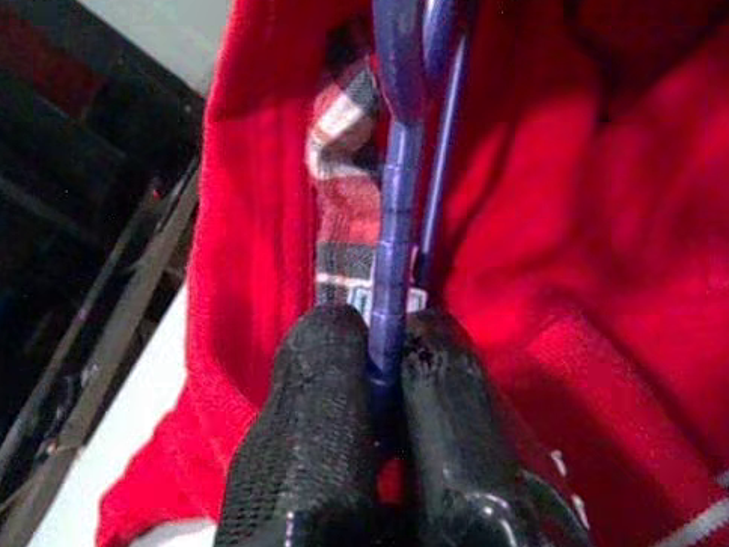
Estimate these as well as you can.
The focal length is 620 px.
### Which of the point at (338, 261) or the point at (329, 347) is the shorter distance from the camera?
point at (329, 347)

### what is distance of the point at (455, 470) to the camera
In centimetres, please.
6.1

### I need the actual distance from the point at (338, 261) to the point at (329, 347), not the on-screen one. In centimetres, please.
7.3

